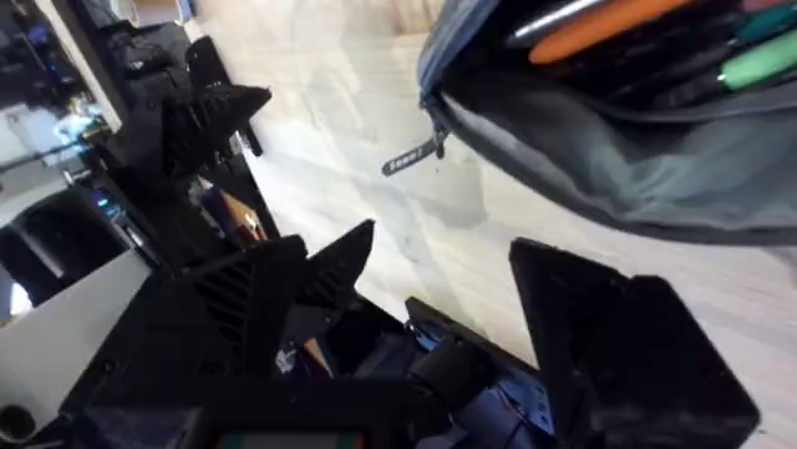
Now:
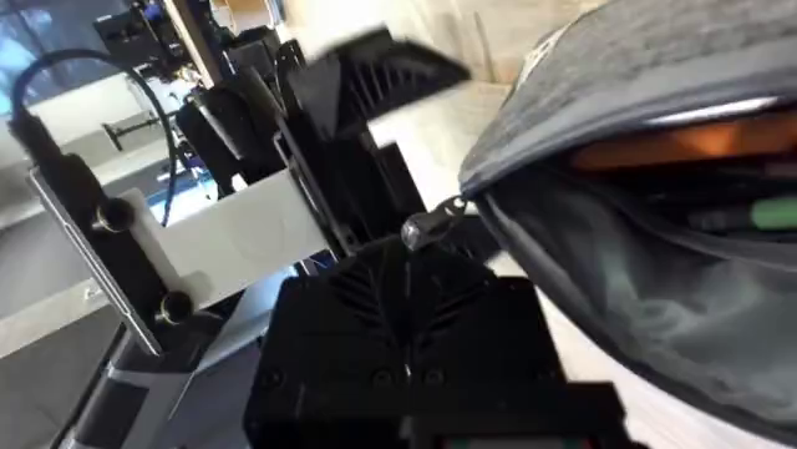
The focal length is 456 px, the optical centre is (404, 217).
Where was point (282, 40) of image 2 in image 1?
[192, 39]
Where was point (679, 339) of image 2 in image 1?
[678, 192]
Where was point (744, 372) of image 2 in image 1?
[756, 199]
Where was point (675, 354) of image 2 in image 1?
[672, 206]
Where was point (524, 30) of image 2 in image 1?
out of view
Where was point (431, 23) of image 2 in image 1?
out of view
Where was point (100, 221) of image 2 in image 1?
out of view
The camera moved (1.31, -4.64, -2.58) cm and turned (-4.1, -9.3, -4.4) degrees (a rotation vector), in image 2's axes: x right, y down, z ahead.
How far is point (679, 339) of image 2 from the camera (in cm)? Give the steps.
Match in image 1: (678, 192)
Lens distortion: small
With the camera's turn undone = (678, 192) rotated by (4.1, 9.3, 4.4) degrees = (795, 181)
Shift in y = 181 - 339 = -158 px
Pixels from centre = 181 - 217 = -36 px
Depth = (focal length * move down - pixels from centre * move ahead) / shift = (456 * (-4.64) - (-36) * (-2.58)) / (-158) = (-2115.84 - 92.88) / (-158) = -2208.72 / (-158) = 14.0 cm
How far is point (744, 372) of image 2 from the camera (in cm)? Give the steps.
Match in image 1: (756, 199)
Lens distortion: small
With the camera's turn undone = (756, 199) rotated by (4.1, 9.3, 4.4) degrees = (896, 195)
Shift in y = 195 - 372 = -177 px
Pixels from centre = 195 - 217 = -22 px
Depth = (focal length * move down - pixels from centre * move ahead) / shift = (456 * (-4.64) - (-22) * (-2.58)) / (-177) = (-2115.84 - 56.76) / (-177) = -2172.6 / (-177) = 12.3 cm
